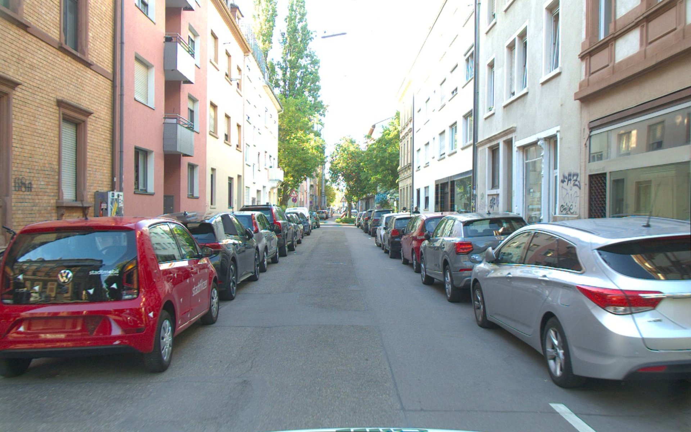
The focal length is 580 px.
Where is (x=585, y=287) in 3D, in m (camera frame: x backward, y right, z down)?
(-5.13, 2.07, 0.63)

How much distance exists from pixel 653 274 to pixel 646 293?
20 centimetres

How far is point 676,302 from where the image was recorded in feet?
15.1

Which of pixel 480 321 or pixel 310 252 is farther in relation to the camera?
pixel 310 252

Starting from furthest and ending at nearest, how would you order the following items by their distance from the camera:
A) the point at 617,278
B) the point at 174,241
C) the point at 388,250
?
the point at 388,250
the point at 174,241
the point at 617,278

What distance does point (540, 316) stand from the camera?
6.06 m

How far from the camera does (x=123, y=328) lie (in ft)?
17.3

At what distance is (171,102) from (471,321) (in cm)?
1754

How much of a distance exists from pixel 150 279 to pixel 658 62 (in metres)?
9.31

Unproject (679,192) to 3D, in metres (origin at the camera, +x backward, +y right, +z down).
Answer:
(-10.50, 5.93, -0.35)

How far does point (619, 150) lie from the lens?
12.3 m

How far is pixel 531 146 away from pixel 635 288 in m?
14.0

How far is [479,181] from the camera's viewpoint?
23791 millimetres

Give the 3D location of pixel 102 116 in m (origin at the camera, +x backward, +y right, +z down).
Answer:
(-15.29, -6.54, -2.41)

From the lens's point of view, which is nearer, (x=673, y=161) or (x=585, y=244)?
(x=585, y=244)

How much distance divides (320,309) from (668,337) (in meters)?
5.42

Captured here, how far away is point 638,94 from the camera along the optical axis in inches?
444

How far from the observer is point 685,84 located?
9752 mm

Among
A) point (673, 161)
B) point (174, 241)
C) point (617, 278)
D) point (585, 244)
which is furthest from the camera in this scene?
point (673, 161)

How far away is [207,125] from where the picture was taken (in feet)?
88.3

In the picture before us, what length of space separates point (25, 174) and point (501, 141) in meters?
15.0

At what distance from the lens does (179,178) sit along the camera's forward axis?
22.7 m

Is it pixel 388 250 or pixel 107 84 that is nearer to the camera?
pixel 107 84
